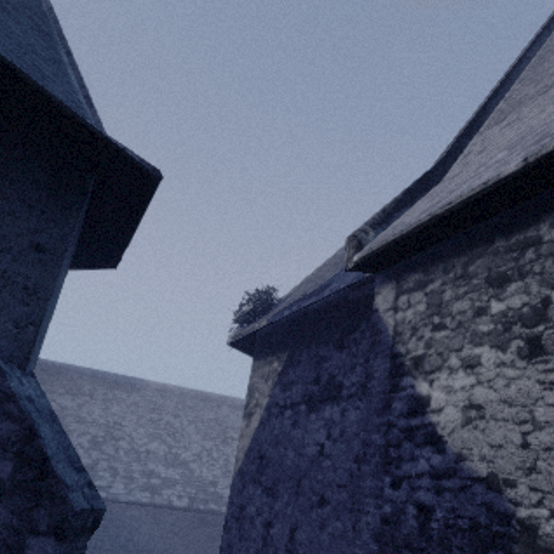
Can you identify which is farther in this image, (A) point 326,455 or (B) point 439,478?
(A) point 326,455

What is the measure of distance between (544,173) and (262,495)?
7.72 metres

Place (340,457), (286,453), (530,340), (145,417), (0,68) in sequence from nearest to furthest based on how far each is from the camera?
(530,340) < (0,68) < (340,457) < (286,453) < (145,417)

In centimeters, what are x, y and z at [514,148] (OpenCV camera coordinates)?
(227, -123, 506)

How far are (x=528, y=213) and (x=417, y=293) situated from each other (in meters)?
1.62

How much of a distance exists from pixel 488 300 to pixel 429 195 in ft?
7.67

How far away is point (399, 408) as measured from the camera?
574cm

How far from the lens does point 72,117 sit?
5096 mm

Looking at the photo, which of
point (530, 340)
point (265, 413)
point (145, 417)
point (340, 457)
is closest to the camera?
point (530, 340)

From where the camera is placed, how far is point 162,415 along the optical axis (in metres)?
34.4

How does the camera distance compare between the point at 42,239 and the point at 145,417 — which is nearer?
the point at 42,239

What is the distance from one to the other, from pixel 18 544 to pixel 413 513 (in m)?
3.21

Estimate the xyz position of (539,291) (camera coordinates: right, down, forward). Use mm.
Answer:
(2060, 96, 4306)

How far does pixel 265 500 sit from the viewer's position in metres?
9.87

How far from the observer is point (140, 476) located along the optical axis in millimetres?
30006

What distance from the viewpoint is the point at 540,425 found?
405cm

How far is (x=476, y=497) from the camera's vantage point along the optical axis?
4506 millimetres

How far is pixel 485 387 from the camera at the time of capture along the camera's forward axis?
15.3 ft

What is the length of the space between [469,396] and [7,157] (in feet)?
15.4

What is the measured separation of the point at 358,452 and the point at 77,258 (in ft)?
17.2

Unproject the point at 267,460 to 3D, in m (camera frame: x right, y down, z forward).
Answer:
(-0.12, 3.09, 10.23)

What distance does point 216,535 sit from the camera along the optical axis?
29.8 metres

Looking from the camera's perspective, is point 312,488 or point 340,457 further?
point 312,488
